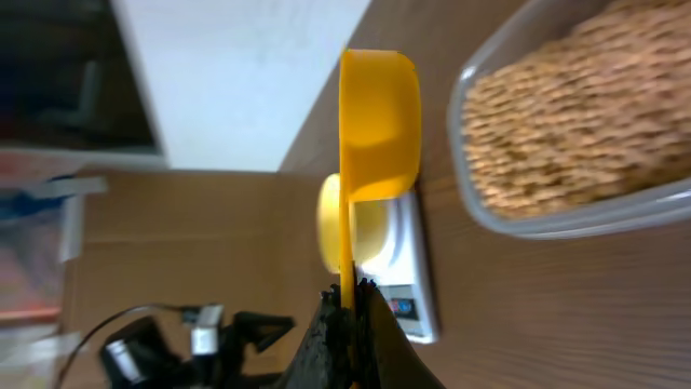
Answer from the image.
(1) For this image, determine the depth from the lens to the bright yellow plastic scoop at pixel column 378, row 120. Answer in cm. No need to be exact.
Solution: 12 cm
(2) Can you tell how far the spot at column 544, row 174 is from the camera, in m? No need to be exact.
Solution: 0.19 m
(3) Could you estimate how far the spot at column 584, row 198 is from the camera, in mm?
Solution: 168 mm
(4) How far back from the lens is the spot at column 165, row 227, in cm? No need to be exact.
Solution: 110 cm
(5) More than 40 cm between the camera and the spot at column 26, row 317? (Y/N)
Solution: Y
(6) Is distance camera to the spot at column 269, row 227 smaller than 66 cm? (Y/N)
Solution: N
